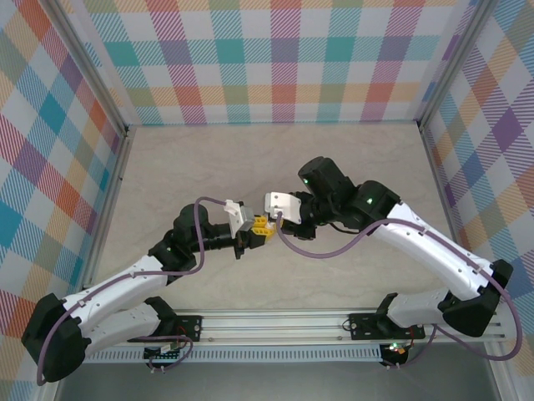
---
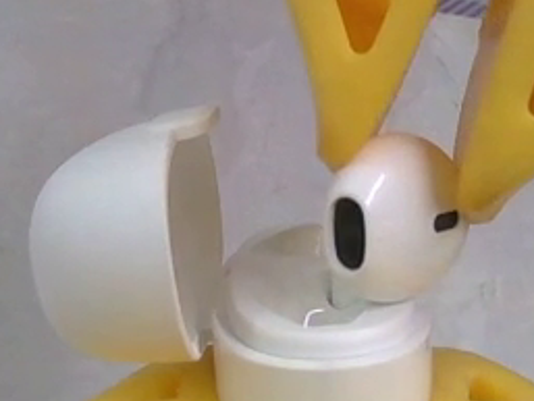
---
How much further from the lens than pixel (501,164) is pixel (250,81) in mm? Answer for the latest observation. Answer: Something like 514 mm.
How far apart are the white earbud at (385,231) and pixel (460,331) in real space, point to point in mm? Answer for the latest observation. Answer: Straight line: 360 mm.
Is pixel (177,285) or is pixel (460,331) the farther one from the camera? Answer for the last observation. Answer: Pixel (460,331) is further.
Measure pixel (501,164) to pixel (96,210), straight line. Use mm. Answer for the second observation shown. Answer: Straight line: 35 mm.
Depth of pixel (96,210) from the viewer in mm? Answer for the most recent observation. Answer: Approximately 72 mm.
